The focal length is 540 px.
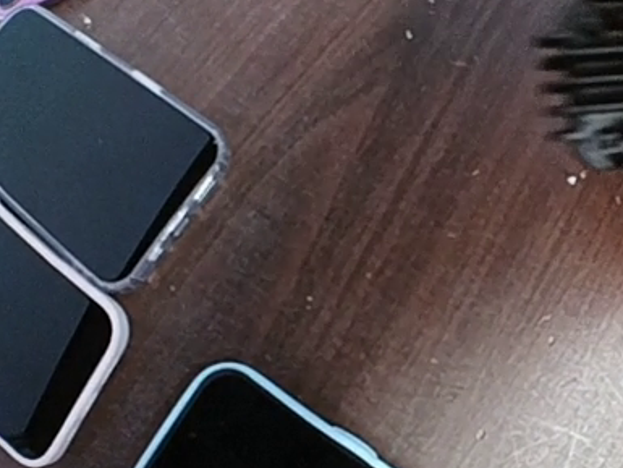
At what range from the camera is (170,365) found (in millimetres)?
195

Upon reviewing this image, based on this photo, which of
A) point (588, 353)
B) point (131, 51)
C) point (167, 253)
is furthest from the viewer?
point (131, 51)

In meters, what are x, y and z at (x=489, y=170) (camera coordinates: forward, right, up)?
(0.200, 0.067, 0.025)

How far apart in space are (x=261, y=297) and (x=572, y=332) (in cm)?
11.6

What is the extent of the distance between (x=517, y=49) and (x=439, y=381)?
5.57 inches

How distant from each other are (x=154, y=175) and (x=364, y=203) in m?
0.081

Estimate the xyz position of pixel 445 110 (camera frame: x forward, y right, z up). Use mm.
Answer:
(208, 52, 49)

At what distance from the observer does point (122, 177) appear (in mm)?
205

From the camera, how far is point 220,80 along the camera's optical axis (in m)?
0.222

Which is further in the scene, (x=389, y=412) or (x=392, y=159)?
(x=392, y=159)

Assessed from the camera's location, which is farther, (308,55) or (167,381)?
(308,55)

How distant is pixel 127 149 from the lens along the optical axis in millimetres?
208

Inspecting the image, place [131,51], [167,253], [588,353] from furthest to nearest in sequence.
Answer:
[131,51]
[167,253]
[588,353]

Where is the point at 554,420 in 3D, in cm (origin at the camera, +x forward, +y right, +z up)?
(17.5, 8.7, -6.6)

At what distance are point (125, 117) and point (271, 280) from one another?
9.0 centimetres

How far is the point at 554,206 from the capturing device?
0.195 m

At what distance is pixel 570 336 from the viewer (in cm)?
18.2

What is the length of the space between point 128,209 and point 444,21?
0.150 meters

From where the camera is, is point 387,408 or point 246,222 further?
point 246,222

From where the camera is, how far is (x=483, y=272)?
0.191 metres

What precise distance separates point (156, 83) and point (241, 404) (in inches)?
5.12

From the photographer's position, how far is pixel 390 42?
0.218m

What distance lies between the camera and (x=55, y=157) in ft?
0.693
